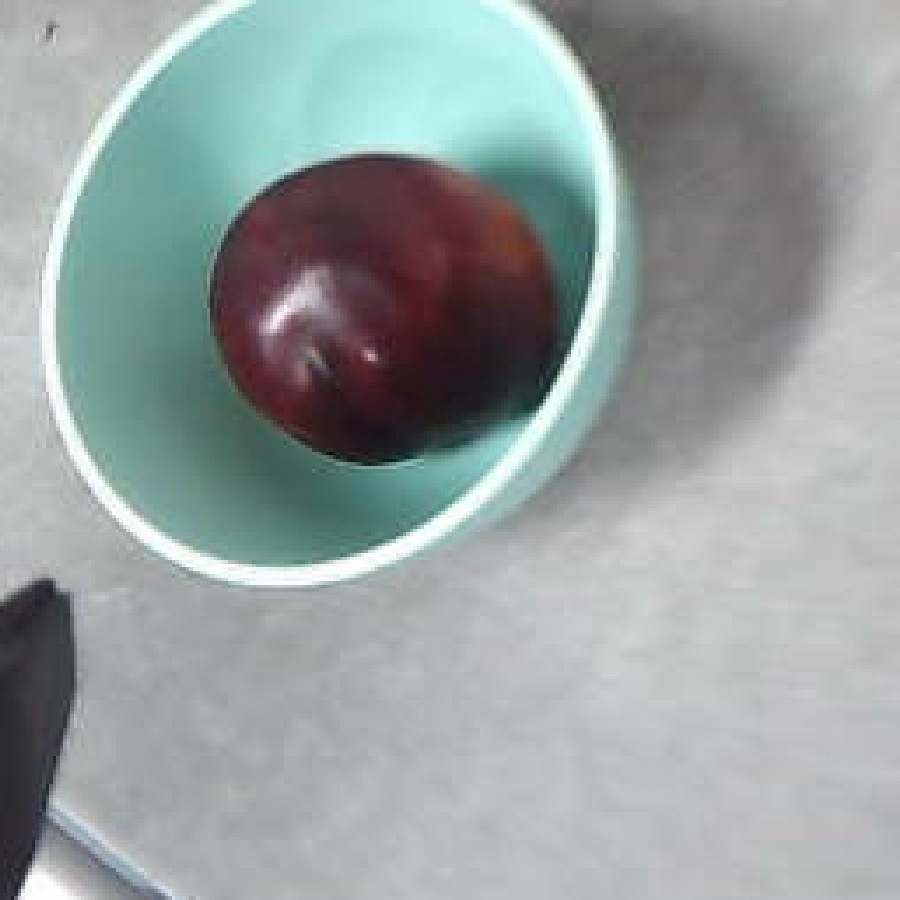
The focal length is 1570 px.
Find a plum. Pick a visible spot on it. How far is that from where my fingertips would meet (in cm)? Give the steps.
Where the fingertips would meet: pixel (520, 626), depth ≈ 12.3 cm
Plum: pixel (386, 309), depth ≈ 27.8 cm
Ahead = object depth - fingertip depth = 27.8 - 12.3 = 15.5 cm
Right of the fingertips ≈ -2.2 cm
Down from the fingertips ≈ -1.9 cm
Straight-line distance = sqrt(ahead^2 + right^2 + down^2) = sqrt(15.5^2 + (-2.2)^2 + (-1.9)^2) = 15.8 cm
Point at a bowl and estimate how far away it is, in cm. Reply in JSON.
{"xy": [141, 166], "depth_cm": 31.8}
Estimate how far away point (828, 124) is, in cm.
31.5
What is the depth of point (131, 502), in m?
0.290
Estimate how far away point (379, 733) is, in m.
0.317
